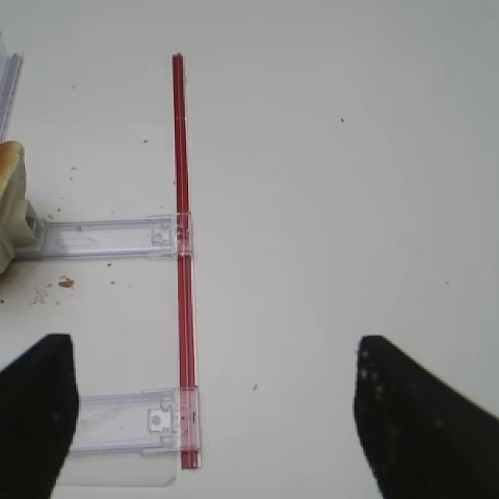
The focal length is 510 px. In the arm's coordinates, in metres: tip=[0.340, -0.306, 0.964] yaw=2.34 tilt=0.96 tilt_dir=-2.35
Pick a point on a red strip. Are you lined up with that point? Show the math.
Red strip: at (185, 300)
Spot straight below the gripper: (223, 492)
Error right in the picture ≈ -0.027 m
Error up in the picture ≈ 0.124 m
Picture right, in the arm's axes = (cos(yaw), sin(yaw)) = (cos(2.34), sin(2.34)) = (-0.696, 0.718)
Picture up, in the arm's axes = (-sin(yaw), cos(yaw)) = (-0.718, -0.696)
Move = error right × picture right + error up × picture up = -0.027 × (-0.696, 0.718) + 0.124 × (-0.718, -0.696) = (-0.070, -0.106) m
Target = tip + move = (0.340, -0.306) + (-0.070, -0.106) = (0.270, -0.412) m
Length of the move = √((-0.070)² + (-0.106)²) = 0.127 m
Lined up (within 0.02 m)? 0.127 ≥ 0.02, so no
